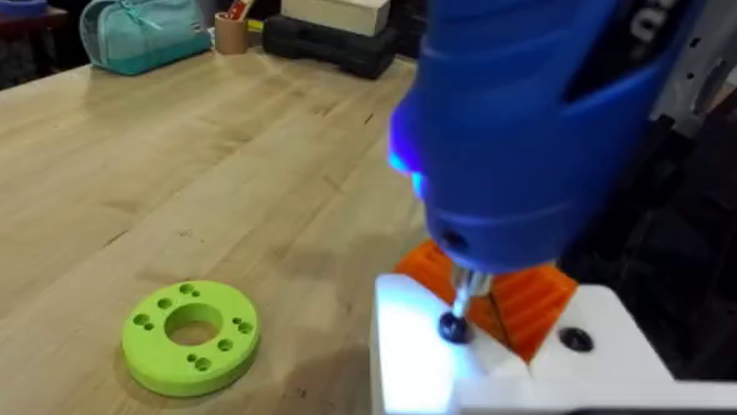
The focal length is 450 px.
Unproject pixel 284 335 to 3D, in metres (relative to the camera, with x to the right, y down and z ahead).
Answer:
(-0.062, 0.095, 0.333)

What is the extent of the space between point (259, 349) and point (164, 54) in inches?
21.42

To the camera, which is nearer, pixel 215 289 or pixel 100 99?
pixel 215 289

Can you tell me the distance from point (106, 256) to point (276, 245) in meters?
0.139

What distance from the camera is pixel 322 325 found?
0.347 metres

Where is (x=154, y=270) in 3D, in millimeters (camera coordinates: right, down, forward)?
(-173, 51, 362)

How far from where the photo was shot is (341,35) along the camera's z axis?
0.804 metres

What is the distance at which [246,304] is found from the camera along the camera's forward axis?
0.326 m

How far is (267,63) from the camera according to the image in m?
0.791

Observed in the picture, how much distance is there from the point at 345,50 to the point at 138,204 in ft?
1.628

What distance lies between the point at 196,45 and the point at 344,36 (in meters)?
0.248

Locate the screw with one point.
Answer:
(455,325)

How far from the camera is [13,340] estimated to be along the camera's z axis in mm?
291

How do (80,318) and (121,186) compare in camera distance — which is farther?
(121,186)

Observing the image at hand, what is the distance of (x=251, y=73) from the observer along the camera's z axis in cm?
74.1

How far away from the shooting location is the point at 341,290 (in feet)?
1.249

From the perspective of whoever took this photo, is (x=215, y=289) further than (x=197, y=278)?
No

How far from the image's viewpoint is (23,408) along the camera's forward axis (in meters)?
0.258
